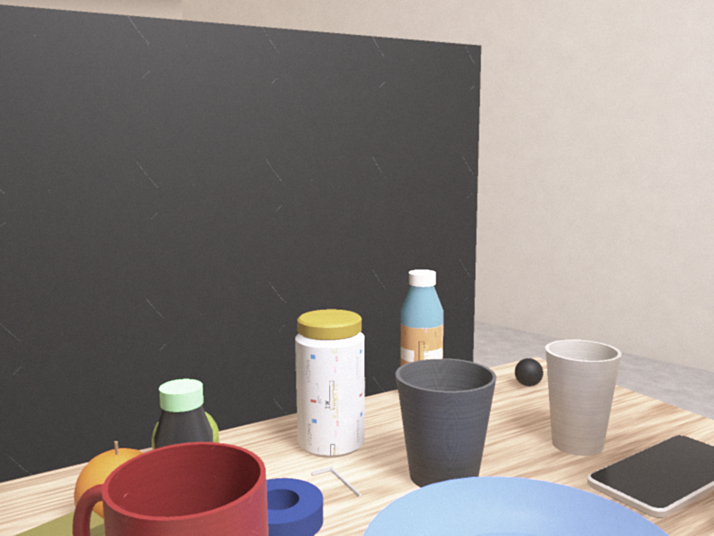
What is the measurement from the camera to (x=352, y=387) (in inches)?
24.77

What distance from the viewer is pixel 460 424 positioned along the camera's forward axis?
554mm

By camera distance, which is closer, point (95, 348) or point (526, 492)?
point (526, 492)

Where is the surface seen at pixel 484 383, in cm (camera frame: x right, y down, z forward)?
(11.3, 10.2, 60.1)

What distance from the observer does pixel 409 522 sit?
1.648ft

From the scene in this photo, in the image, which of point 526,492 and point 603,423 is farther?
point 603,423

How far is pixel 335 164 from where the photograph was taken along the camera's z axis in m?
0.885

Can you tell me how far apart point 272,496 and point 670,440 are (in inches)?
15.16

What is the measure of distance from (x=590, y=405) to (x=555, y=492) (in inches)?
4.75

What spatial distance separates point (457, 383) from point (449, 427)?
7.5 centimetres

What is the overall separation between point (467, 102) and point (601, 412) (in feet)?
1.696

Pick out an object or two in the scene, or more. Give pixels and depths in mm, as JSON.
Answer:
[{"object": "cup", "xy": [580, 393], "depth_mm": 624}, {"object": "bottle", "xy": [421, 319], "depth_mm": 757}, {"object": "ball", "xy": [528, 372], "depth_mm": 804}]

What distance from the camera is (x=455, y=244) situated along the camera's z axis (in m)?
1.012

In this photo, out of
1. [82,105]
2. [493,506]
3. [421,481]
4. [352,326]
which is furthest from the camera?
[82,105]

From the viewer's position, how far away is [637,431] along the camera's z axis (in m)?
0.692

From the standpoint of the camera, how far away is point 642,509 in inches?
21.33

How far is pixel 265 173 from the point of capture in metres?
0.836

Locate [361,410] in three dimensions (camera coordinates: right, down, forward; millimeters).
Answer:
(4, 135, 644)
